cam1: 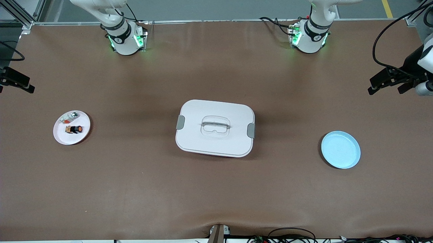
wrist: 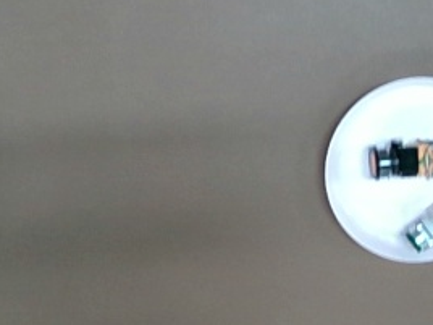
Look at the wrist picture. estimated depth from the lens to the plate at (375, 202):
627 millimetres
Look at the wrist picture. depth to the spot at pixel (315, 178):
633 millimetres
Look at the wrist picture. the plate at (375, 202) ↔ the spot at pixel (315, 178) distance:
65 millimetres
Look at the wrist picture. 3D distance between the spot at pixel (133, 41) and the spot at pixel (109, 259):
227 millimetres
